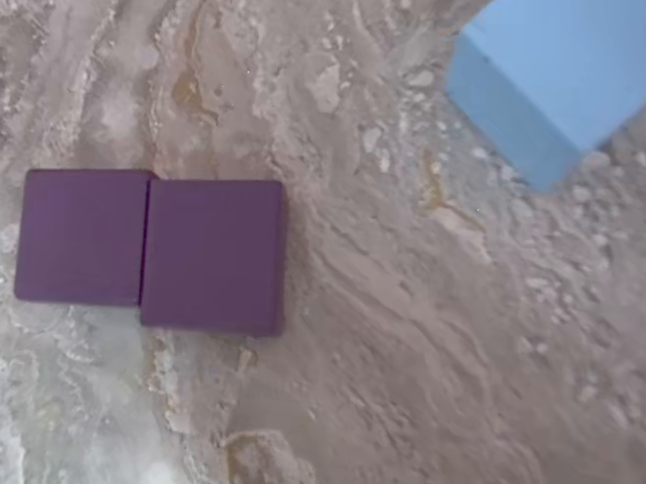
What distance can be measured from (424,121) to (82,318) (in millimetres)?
91

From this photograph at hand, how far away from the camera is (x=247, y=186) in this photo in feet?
0.461

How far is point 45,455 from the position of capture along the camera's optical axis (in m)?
0.148

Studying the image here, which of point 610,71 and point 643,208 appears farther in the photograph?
point 643,208

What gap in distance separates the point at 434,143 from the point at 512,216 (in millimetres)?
22

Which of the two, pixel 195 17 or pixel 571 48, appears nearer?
pixel 571 48

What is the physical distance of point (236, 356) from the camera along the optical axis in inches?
5.91

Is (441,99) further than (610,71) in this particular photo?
Yes

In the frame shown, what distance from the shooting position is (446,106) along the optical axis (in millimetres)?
157

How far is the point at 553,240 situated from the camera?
152mm

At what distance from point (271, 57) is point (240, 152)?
23mm

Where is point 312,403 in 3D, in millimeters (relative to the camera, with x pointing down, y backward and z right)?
(33, -148, -3)

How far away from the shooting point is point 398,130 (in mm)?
157

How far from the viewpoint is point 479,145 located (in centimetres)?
15.5

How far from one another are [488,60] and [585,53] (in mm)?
15

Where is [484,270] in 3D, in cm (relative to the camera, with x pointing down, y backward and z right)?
(0.5, -15.1, 3.2)

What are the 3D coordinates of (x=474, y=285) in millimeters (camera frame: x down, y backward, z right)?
(8, -151, 30)

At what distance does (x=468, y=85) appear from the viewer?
0.144m

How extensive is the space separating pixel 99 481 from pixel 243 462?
34 mm

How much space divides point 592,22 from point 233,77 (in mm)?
75

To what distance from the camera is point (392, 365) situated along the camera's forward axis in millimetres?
149
